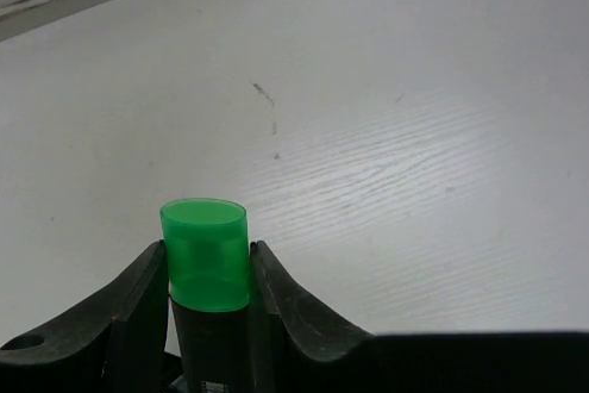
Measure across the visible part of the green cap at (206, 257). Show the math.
True size ≈ 3.5 cm
Opposite edges: (202, 199), (210, 312)
Size in the image = sqrt((210 - 202)^2 + (312 - 199)^2) = 113 px
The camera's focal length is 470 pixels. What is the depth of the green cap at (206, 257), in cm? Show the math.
Distance = focal length * true size / size in the image = 470 * 3.5 / 113 = 14.6 cm
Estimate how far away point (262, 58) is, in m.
0.348
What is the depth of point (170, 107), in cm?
35.3
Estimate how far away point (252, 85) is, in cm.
34.6
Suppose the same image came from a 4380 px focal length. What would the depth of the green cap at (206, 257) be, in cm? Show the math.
Distance = focal length * true size / size in the image = 4380 * 3.5 / 113 = 135.7 cm
